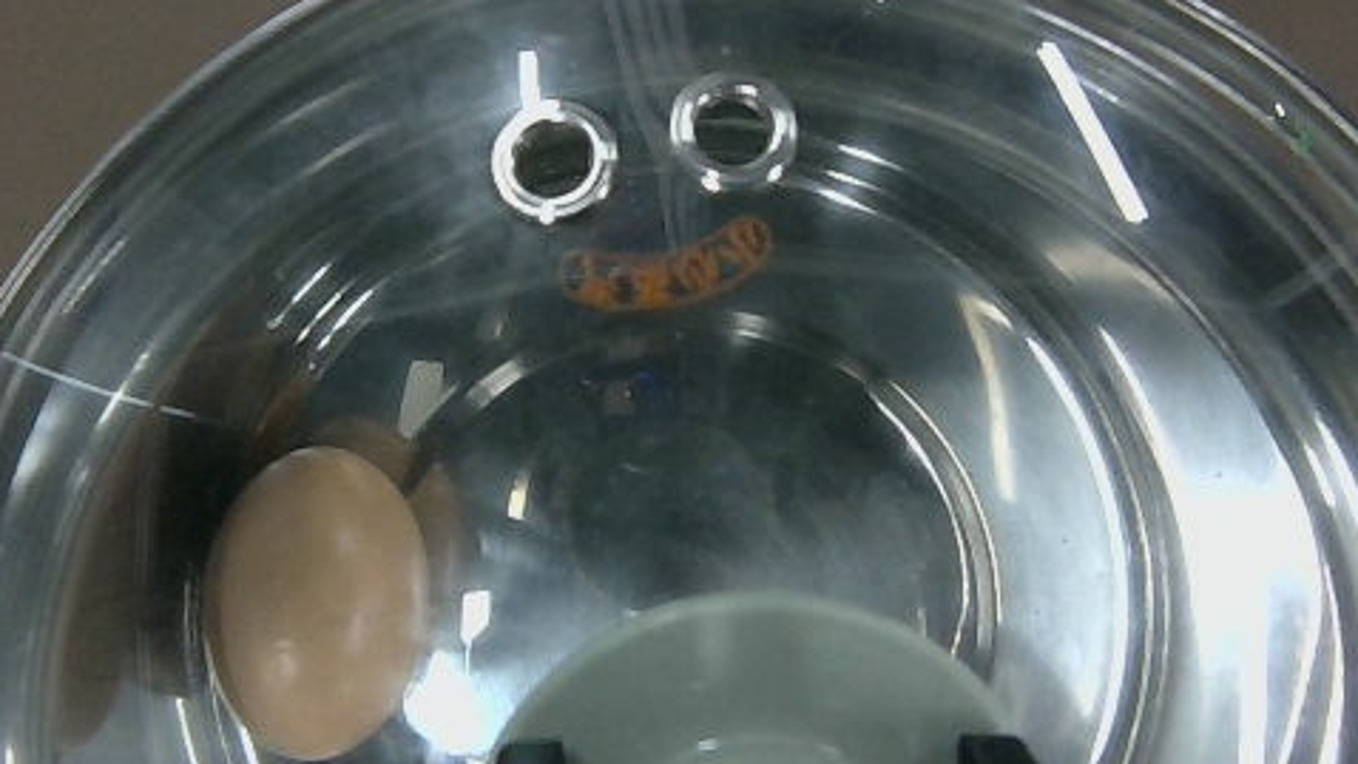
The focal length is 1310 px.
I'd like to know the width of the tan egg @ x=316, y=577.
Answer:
Roughly 1.6 inches.
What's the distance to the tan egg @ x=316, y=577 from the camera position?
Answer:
The depth is 9.4 inches.
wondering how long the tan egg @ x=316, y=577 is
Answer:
Roughly 2.3 inches at its longest.
